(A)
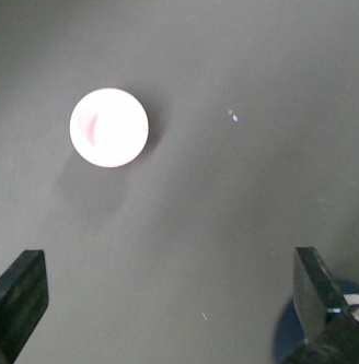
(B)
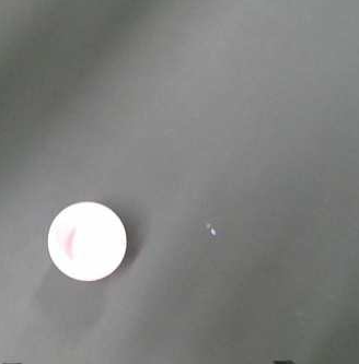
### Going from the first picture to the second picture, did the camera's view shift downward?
no

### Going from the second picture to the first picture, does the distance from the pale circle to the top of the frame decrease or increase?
decrease

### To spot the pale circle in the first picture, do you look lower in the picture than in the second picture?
no

